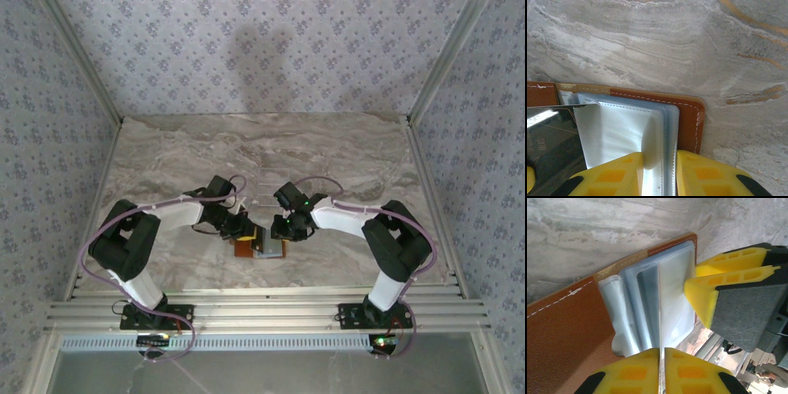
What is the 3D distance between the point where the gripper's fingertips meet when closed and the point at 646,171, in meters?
0.01

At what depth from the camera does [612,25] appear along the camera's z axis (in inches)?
3.39

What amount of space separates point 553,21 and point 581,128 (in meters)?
0.07

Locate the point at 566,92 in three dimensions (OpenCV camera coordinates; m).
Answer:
(-0.065, -0.004, 0.113)

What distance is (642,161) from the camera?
0.09 m

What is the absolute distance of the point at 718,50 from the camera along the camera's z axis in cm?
7.1

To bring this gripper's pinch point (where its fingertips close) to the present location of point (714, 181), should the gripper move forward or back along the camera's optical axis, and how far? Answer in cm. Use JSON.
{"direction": "back", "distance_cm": 3.5}

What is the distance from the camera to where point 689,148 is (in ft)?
0.29

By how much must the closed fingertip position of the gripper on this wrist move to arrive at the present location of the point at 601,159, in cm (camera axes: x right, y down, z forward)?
(-3.9, 0.5, 1.3)

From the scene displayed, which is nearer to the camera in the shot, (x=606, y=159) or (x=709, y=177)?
(x=709, y=177)

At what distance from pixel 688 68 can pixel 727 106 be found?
2.7 centimetres

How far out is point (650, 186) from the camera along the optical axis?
97 mm

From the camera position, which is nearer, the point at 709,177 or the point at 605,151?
the point at 709,177

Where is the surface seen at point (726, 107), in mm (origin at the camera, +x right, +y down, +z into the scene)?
(34, 5, 78)

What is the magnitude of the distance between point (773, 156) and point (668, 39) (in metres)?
0.08

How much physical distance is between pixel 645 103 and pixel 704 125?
0.03 meters

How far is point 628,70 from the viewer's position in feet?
0.30

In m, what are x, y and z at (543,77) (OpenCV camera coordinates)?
(-0.089, -0.016, 0.123)

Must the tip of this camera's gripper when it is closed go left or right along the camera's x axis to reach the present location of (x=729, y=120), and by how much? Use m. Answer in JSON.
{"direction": "right", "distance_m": 0.035}

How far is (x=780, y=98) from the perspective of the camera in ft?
0.22

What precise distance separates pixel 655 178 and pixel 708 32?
83 mm

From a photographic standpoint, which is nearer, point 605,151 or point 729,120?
point 729,120

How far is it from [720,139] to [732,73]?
0.04m

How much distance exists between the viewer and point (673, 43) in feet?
0.25

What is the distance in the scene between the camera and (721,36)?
0.225ft
